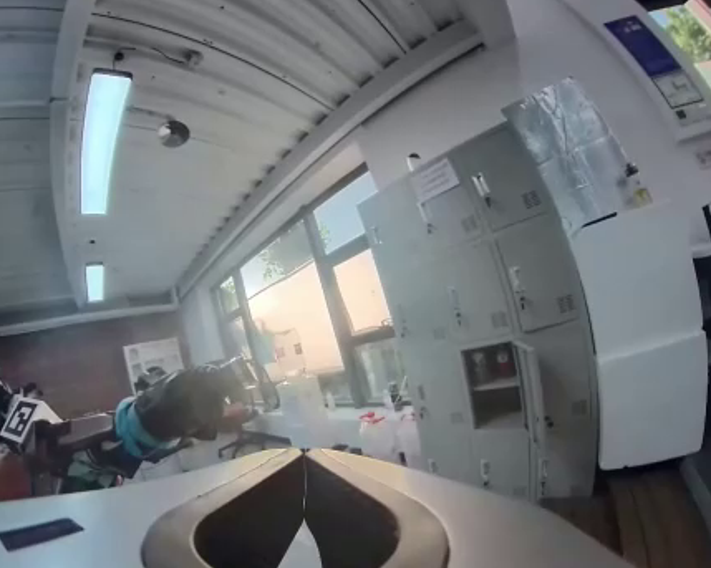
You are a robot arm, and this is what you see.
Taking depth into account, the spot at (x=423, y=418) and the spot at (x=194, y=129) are 2.6 meters apart.
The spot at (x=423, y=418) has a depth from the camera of 1.3 meters.
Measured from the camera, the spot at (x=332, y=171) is 2.4 meters away.
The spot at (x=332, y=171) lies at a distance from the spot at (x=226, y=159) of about 1.0 meters.
